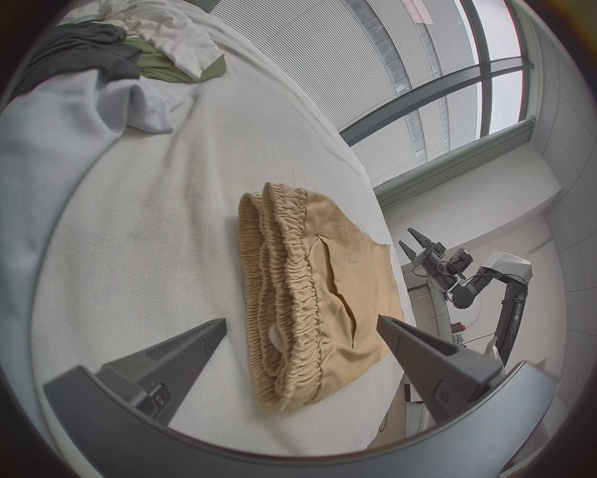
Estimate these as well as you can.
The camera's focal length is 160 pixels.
When you look at this picture and think about how far things are from the camera, which would you say is nearer, the point at (x=254, y=348) or the point at (x=161, y=284)?
point at (x=161, y=284)
The point at (x=230, y=247): less than 2 inches from camera?
no
Does the camera see the point at (x=343, y=202) at a greater distance than the point at (x=239, y=264)?
yes
Depth check: which is nearer the camera, the point at (x=426, y=181) or the point at (x=272, y=256)?
point at (x=272, y=256)
Next, the distance between the point at (x=272, y=256) and the point at (x=161, y=284). (in inches)
2.6
